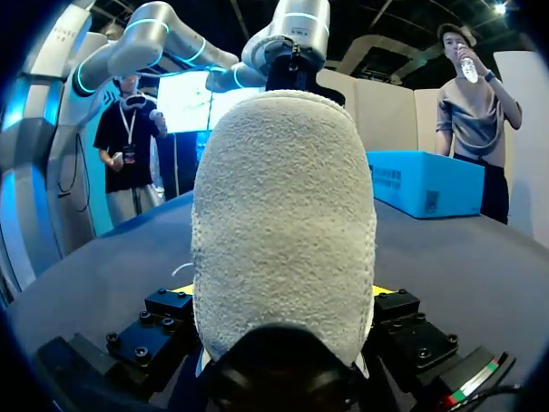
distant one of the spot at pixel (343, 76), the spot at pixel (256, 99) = The spot at pixel (343, 76)
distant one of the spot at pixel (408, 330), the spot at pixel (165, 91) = The spot at pixel (165, 91)
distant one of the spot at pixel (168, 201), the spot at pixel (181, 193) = The spot at pixel (181, 193)
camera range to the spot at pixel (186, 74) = 139 cm
